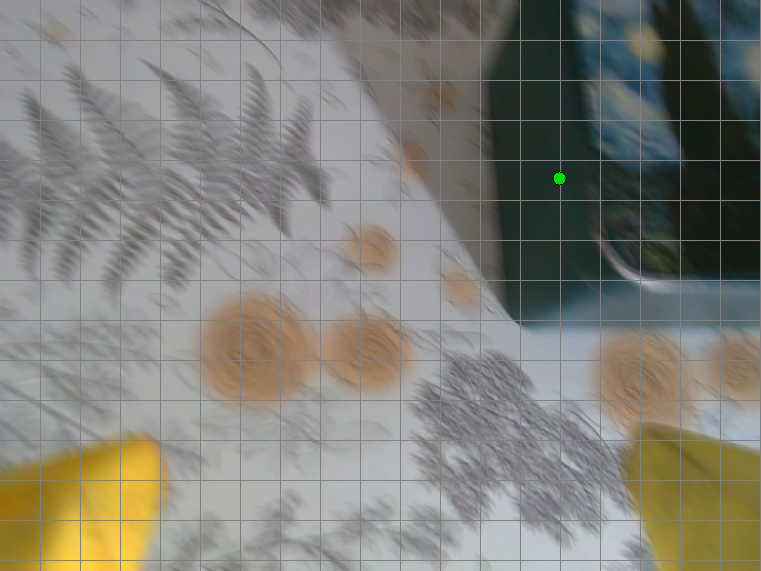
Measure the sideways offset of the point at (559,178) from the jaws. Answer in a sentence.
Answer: The sideways correction needed to align the end effector with the point at (559,178) is 4.6 cm right.
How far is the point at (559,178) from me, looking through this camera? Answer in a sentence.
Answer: The estimated depth of the point at (559,178) from the camera is 12.7 cm.
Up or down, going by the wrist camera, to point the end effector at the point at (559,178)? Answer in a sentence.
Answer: In the gripper's camera frame, the direction toward the point at (559,178) is up.
